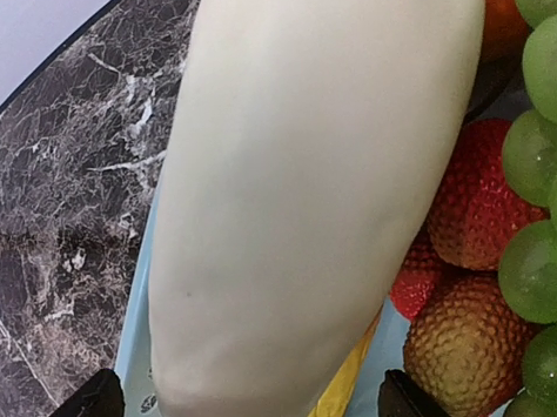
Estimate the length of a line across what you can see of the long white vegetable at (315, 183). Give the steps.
Physical size: about 5.0 cm
Edges: (168, 152), (427, 207)
Size in pixels = sqrt((427 - 168)^2 + (207 - 152)^2) = 265 px
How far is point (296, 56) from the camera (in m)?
0.058
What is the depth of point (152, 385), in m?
0.116
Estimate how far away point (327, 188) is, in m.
0.063
